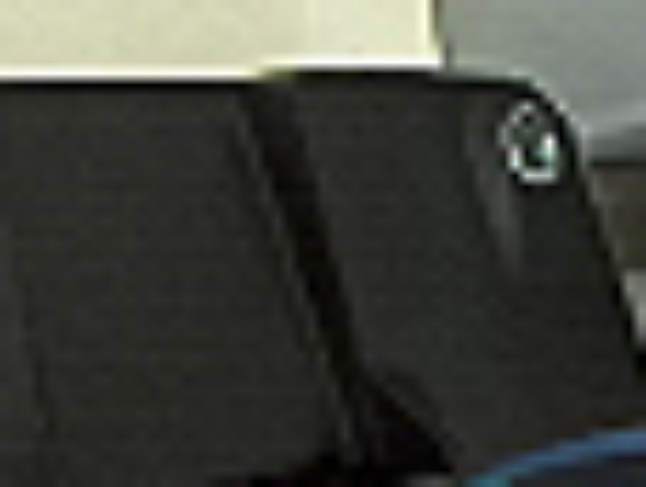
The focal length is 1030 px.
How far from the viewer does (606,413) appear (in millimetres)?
693

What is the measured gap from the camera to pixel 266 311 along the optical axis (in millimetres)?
599

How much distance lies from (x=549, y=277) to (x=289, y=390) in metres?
0.205

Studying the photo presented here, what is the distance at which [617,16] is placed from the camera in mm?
951

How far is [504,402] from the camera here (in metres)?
0.642

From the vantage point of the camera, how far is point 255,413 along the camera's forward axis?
0.569m

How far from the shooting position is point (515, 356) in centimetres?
65.8

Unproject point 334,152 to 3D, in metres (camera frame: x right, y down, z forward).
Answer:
(0.005, -0.054, 0.622)

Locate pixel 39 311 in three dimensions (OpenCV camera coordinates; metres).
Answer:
(-0.146, 0.035, 0.516)

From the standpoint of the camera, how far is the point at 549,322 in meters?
0.685

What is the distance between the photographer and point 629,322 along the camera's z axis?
0.728 metres

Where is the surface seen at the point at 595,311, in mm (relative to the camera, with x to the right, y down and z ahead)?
(172, 44, 714)

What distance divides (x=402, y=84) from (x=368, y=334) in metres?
0.170

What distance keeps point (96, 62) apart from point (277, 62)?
0.187m

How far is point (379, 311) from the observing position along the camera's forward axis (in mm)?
605
